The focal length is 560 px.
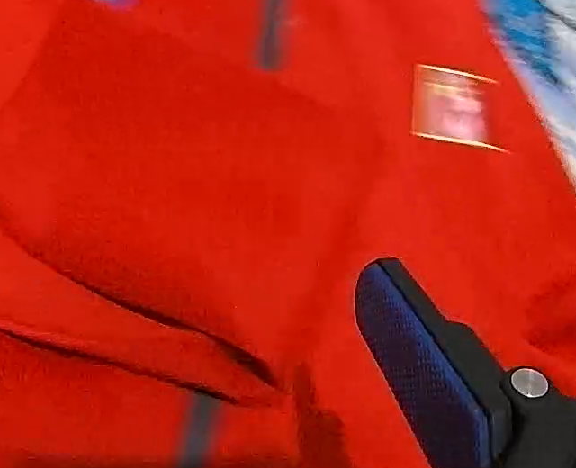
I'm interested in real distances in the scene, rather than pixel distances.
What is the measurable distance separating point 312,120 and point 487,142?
9.5 cm

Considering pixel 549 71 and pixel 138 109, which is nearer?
pixel 138 109

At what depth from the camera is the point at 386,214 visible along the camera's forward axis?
0.760 feet

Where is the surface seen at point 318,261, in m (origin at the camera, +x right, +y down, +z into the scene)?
(0.012, 0.011, 0.212)

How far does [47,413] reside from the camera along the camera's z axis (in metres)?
0.158

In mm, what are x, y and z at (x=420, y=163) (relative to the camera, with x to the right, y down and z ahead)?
(61, -29, 249)

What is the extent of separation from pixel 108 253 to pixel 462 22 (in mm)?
218

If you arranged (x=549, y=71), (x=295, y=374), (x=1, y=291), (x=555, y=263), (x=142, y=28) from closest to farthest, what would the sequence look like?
1. (x=1, y=291)
2. (x=295, y=374)
3. (x=142, y=28)
4. (x=555, y=263)
5. (x=549, y=71)

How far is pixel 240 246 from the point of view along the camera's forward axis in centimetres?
20.4

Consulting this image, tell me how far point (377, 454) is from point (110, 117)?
0.166m

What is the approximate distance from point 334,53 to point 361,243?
0.091 metres

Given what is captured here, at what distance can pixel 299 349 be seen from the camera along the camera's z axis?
0.639ft

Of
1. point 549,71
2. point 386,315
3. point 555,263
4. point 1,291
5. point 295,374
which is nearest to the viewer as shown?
point 386,315

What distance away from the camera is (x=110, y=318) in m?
0.177

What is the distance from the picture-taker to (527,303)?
25.9 centimetres

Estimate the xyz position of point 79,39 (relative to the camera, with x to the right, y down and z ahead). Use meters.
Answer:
(-0.090, -0.084, 0.219)

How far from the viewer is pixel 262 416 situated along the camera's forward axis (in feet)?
0.596

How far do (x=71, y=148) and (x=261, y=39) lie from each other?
10.1 cm

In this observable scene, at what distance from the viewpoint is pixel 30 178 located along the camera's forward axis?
0.622ft

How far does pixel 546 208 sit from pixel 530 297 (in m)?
0.054

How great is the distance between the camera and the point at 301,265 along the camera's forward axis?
20.9cm

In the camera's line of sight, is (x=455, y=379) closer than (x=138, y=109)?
Yes
